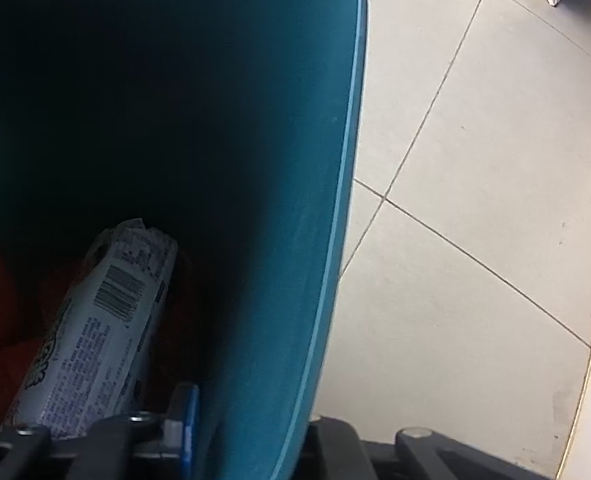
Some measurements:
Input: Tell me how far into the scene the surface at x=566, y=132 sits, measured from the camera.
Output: ~0.622 m
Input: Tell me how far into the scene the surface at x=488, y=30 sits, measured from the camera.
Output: ~0.687 m
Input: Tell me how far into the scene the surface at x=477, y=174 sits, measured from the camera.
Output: ~0.523 m
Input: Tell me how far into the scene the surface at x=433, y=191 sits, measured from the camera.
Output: ~0.494 m
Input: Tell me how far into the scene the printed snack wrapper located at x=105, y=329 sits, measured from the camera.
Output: ~0.269 m
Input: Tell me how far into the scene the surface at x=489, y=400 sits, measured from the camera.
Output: ~0.403 m
